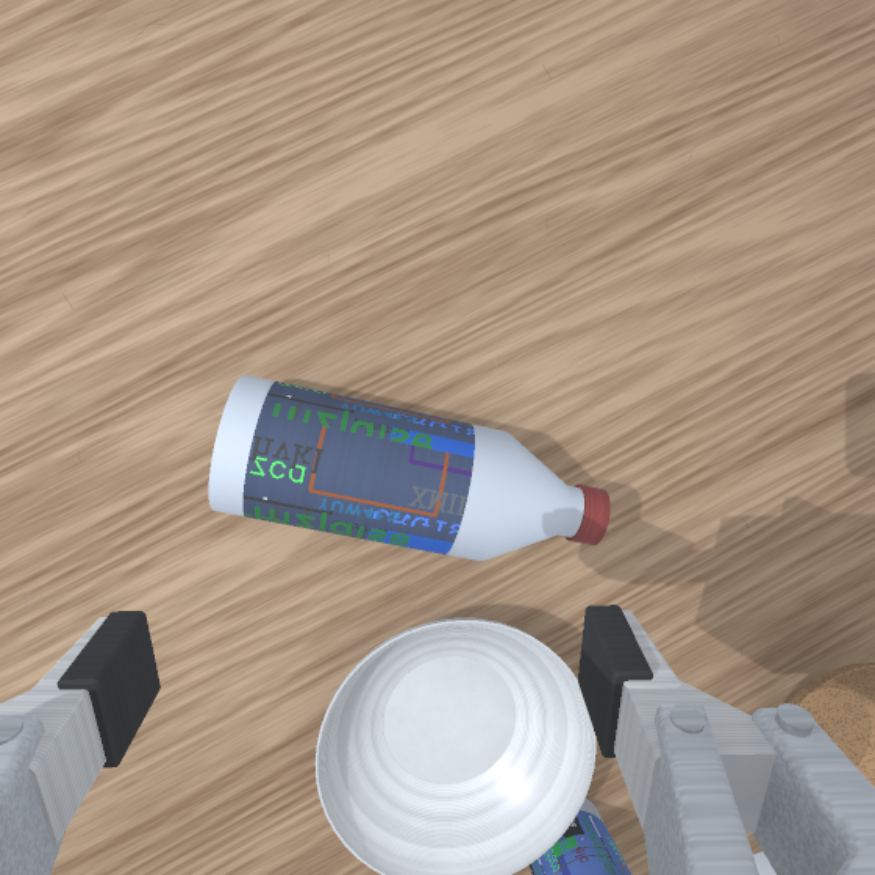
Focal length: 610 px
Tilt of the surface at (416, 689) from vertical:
90 deg
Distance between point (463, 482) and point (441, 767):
0.19 m
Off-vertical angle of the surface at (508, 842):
36 deg
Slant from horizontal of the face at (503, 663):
31 deg
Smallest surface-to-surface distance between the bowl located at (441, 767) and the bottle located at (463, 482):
0.03 m
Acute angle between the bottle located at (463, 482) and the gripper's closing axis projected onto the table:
13 deg
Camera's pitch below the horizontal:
82 deg
